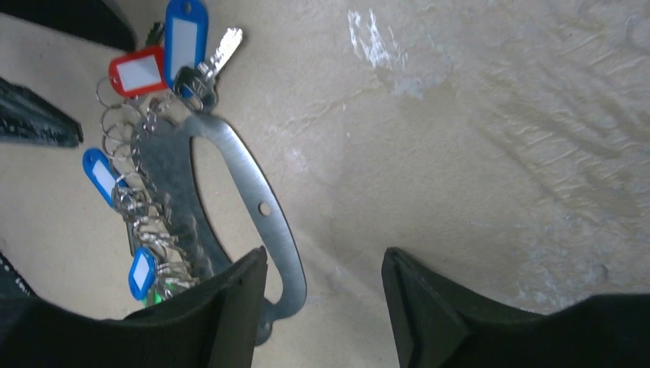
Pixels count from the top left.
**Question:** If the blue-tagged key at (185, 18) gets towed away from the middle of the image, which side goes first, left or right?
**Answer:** left

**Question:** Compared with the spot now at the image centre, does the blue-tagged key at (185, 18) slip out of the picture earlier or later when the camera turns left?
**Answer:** later

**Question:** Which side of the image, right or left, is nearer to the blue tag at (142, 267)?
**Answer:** left

